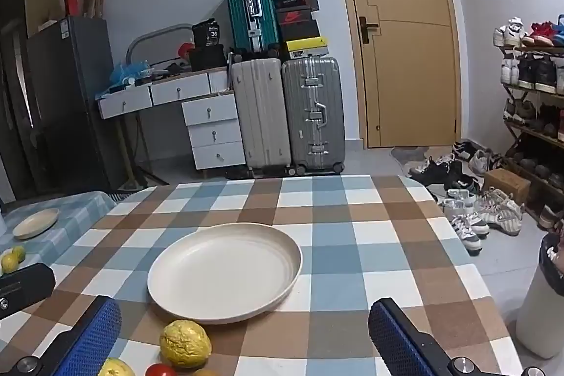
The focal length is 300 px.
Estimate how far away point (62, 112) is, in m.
1.880
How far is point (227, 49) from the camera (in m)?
1.768
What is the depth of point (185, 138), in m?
2.346
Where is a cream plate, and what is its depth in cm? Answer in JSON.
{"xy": [224, 273], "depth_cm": 39.0}
